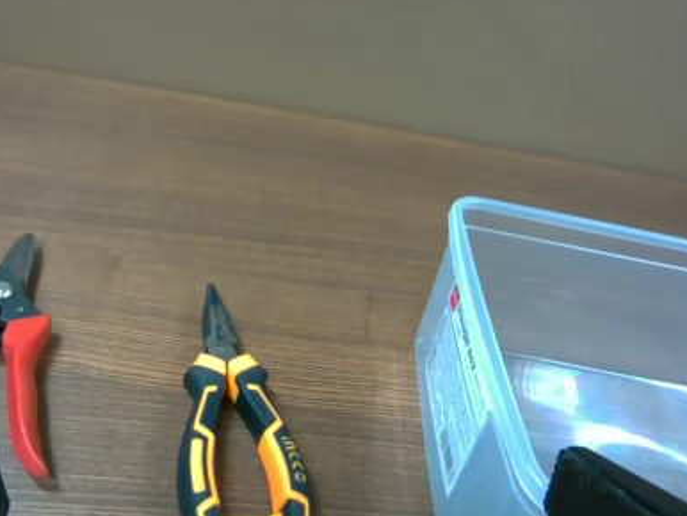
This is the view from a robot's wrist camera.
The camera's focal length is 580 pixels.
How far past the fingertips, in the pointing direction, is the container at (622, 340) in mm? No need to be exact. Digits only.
223
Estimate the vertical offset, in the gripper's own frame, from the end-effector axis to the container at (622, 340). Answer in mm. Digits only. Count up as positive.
-119
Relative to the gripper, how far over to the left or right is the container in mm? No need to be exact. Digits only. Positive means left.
-207
